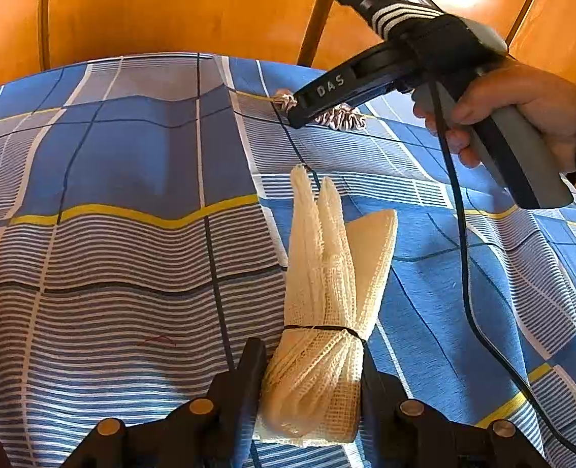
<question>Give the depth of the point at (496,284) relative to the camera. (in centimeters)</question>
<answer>approximately 17.9 cm</answer>
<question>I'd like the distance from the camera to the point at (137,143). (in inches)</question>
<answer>approximately 7.9 in</answer>
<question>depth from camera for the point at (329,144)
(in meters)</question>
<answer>approximately 0.258 m</answer>
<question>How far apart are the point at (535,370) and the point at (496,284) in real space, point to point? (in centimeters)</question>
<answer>approximately 6.7 cm</answer>
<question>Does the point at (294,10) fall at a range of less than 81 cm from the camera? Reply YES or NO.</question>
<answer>YES</answer>
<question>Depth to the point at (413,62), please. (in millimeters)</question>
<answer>approximately 140 mm</answer>
